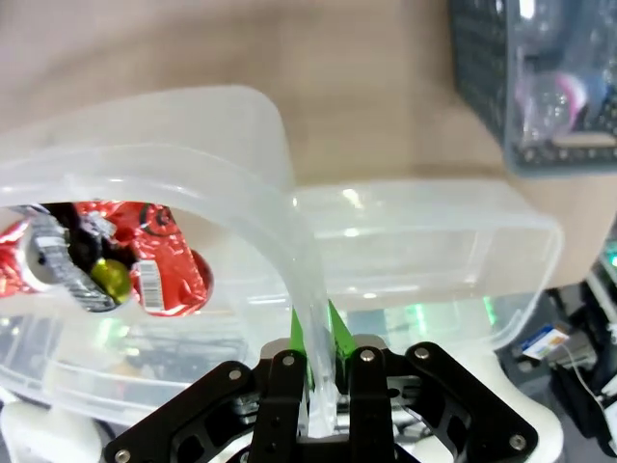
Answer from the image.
Looking at this photo, what's the depth of the lattice basket at column 530, row 78?
[A] 70.1 cm [B] 21.2 cm [C] 127.4 cm [D] 38.6 cm
=> [B]
Of point column 445, row 176 and the empty tub at column 424, row 242, which lies nearer to the camera?
[A] the empty tub at column 424, row 242 [B] point column 445, row 176
=> [B]
Of point column 380, row 198 and point column 323, row 33, which one is farther from the camera?
[A] point column 380, row 198 [B] point column 323, row 33
=> [A]
How far from the camera would you say point column 372, row 79 is?
[A] 28.3 cm [B] 14.0 cm
=> [A]
Say which is nearer to the lens: point column 361, row 204 or point column 571, row 234.
[A] point column 361, row 204 [B] point column 571, row 234
=> [A]
Would you say point column 101, row 58 sits under 10 cm away from the camera?
[A] No [B] Yes
=> [A]
How far do you reckon point column 380, row 198 is from point column 361, row 204?
[A] 5.8 cm [B] 2.1 cm [C] 3.4 cm
=> [B]
